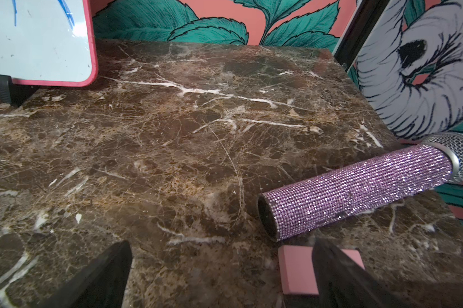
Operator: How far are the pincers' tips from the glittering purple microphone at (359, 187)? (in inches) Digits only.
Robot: 5.4
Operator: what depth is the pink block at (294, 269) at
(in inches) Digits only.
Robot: 5.5
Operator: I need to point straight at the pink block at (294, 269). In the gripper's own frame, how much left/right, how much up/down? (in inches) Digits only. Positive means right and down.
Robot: +2.2, +2.0
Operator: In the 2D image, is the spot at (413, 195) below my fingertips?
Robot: no
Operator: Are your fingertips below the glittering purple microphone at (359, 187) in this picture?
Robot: yes
